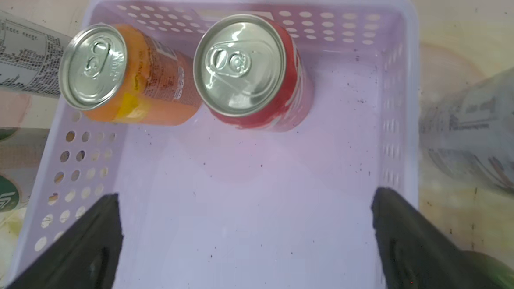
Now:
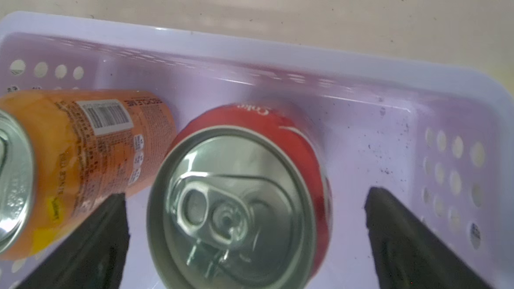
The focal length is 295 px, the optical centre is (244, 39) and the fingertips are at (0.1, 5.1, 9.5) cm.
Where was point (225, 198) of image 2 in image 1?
[236, 52]
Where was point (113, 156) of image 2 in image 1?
[167, 69]
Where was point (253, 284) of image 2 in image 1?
[251, 95]
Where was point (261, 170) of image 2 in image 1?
[257, 36]
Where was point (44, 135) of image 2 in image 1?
[131, 40]
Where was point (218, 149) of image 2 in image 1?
[233, 29]
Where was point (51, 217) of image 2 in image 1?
[133, 87]
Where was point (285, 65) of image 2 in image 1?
[275, 1]
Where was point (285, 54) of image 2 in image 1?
out of view
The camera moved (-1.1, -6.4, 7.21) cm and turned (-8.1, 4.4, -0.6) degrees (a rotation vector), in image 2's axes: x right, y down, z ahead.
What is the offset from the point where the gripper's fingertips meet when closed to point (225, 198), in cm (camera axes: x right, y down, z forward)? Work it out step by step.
Same point in image 1: (236, 52)
Lens distortion: small
With the camera's turn undone = (236, 52) rotated by (8.1, -4.4, 0.6) degrees = (213, 10)
Shift in y = 10 - 198 = -188 px
Pixels from centre = 10 - 39 = -29 px
Depth = (focal length · move down - pixels from centre · move ahead) / shift = (295 · (-6.4) - (-29) · 7.21) / (-188) = (-1888 - (-209.09)) / (-188) = -1678.91 / (-188) = 8.9 cm
Right of the camera ≈ -0.6 cm
Down from the camera ≈ 4.5 cm
From the fingertips = (right, down, depth) - fingertips = (-0.6, 4.5, 8.9) - (0.1, 5.1, 9.5) = (-0.7, -0.6, -0.6) cm
If I closed now, would that point be between the fingertips? yes
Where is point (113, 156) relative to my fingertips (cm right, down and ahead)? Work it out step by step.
Same point in image 1: (167, 69)
Lens distortion: small
With the camera's turn undone = (167, 69) rotated by (8.1, -4.4, 0.6) degrees = (143, 26)
Shift in y = 26 - 156 = -130 px
Pixels from centre = 26 - 39 = -13 px
Depth = (focal length · move down - pixels from centre · move ahead) / shift = (295 · (-6.4) - (-13) · 7.21) / (-130) = (-1888 - (-93.73)) / (-130) = -1794.27 / (-130) = 13.8 cm
Right of the camera ≈ -6.1 cm
Down from the camera ≈ 5.1 cm
From the fingertips = (right, down, depth) - fingertips = (-6.1, 5.1, 13.8) - (0.1, 5.1, 9.5) = (-6.2, 0.0, 4.3) cm
If I closed now, would that point be between the fingertips? no
